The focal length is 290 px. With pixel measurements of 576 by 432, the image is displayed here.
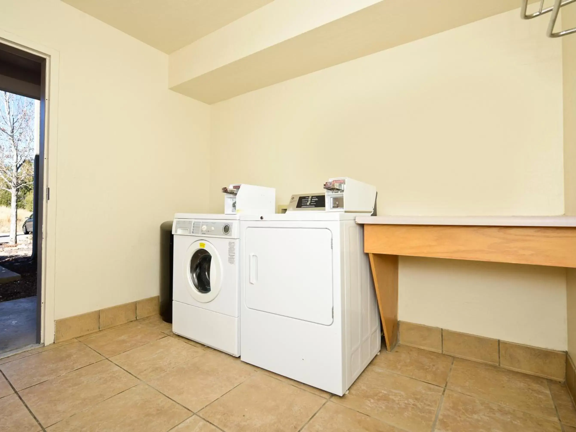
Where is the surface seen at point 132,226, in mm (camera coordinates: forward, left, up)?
(2592, 1404, -97)

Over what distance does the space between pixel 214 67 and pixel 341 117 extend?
3.87 ft

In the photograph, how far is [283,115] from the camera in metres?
2.78

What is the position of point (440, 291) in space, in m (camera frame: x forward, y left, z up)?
(2.04, -1.05, -0.52)

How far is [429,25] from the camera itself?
1957 millimetres

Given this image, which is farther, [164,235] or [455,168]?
[164,235]

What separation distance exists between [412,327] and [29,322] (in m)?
3.13

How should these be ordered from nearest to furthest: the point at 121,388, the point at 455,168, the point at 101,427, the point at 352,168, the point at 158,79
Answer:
the point at 101,427
the point at 121,388
the point at 455,168
the point at 352,168
the point at 158,79

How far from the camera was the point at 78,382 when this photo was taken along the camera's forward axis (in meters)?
1.60

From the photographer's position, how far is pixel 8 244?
4.30 metres

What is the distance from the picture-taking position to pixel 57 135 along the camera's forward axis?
2104 millimetres

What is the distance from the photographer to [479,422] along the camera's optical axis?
4.38 ft

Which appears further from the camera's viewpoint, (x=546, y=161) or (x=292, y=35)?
(x=292, y=35)

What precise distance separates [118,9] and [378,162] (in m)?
2.32

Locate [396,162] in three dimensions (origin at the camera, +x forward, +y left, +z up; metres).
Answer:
(2.18, -0.80, 0.40)

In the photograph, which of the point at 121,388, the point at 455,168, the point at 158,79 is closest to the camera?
the point at 121,388

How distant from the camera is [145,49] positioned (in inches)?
106

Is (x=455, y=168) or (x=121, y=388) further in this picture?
(x=455, y=168)

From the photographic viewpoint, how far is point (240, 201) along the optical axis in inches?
80.7

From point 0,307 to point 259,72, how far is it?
11.2 ft

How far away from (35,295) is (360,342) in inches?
146

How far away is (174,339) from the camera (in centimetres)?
220

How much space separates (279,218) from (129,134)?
5.80 ft
